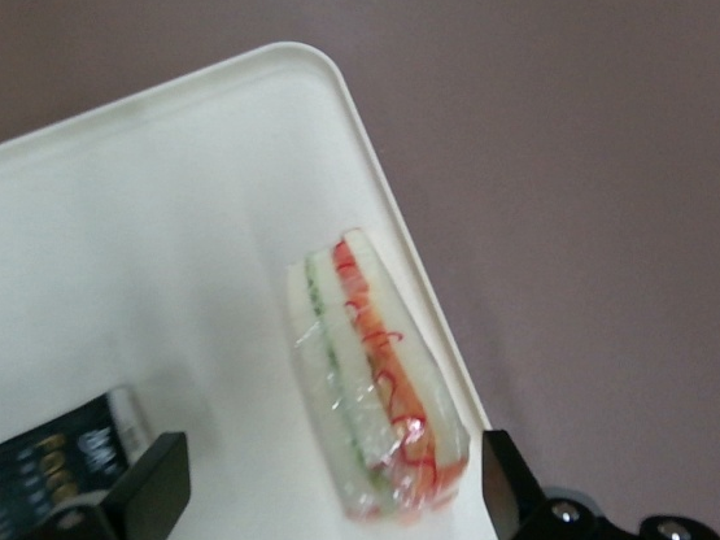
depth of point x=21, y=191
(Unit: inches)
Point x=21, y=191 sits about 11.3 in away.
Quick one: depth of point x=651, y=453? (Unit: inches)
Point x=651, y=453 sits about 10.5 in away.
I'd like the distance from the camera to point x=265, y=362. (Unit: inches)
I'd estimate 10.7 in.
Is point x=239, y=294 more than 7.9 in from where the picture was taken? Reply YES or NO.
YES
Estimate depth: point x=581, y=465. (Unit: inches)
Around 10.5 in.
